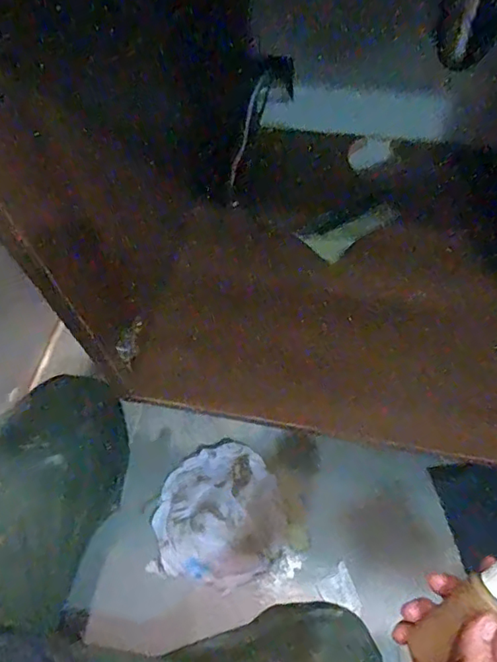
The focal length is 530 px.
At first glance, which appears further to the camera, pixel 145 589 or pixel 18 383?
pixel 18 383

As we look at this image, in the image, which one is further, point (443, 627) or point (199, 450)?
point (199, 450)

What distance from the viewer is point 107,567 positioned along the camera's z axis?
0.672 meters

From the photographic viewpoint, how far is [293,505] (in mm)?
700

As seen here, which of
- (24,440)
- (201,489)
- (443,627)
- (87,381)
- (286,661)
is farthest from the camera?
(201,489)

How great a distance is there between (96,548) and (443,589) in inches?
18.68

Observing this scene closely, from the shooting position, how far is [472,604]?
347mm

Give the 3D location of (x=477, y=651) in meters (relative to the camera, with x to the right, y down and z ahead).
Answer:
(0.138, 0.193, 0.318)

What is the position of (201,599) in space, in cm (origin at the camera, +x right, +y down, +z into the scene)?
(-5.8, 33.3, 65.5)

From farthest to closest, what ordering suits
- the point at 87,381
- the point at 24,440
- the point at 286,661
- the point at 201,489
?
1. the point at 201,489
2. the point at 87,381
3. the point at 24,440
4. the point at 286,661

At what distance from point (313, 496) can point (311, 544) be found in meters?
0.059

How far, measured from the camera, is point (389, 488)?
691 mm

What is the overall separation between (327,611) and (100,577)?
28.7 cm

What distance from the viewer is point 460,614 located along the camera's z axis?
0.351 meters

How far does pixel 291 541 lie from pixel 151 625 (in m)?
0.199

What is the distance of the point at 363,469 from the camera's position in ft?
2.298

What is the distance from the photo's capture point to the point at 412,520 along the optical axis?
0.672 meters

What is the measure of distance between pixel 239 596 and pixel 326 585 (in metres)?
0.109

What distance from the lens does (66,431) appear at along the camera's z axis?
579 mm

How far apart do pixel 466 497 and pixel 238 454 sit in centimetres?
29.6

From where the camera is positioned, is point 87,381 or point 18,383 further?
point 18,383

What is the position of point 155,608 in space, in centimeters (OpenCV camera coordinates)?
(-11.4, 34.2, 65.0)

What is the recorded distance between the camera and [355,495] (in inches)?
27.30
